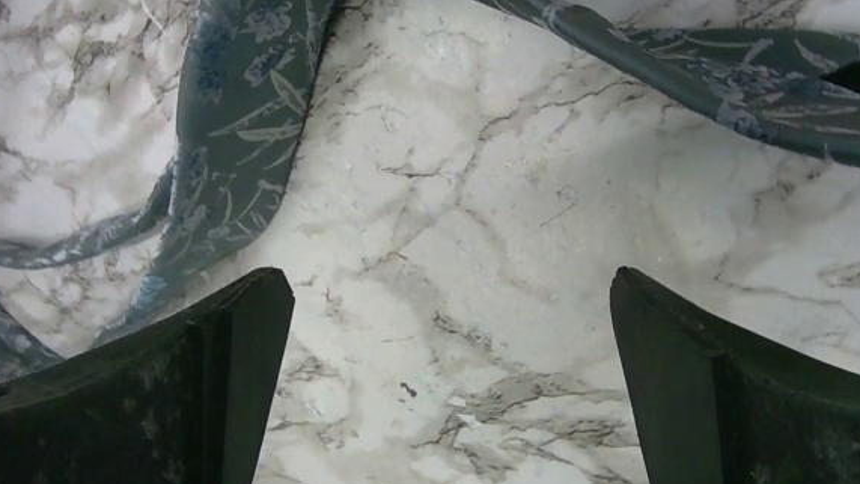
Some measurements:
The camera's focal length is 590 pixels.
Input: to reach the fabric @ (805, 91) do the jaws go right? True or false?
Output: True
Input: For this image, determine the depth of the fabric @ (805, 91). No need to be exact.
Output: About 13 cm.
